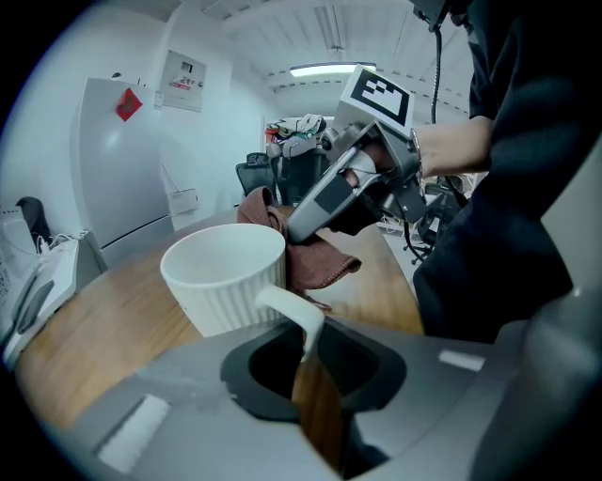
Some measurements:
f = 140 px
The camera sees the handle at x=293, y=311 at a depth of 8.2 cm.
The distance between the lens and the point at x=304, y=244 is 13.7 cm.
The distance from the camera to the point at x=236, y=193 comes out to 178.9 cm.
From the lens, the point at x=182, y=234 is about 33.3 cm away.
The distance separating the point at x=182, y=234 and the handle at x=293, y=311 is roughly 42.7 cm.
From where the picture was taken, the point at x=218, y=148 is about 131.3 cm away.
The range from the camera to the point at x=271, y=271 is 8.7 cm.
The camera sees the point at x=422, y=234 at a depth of 145.2 cm.
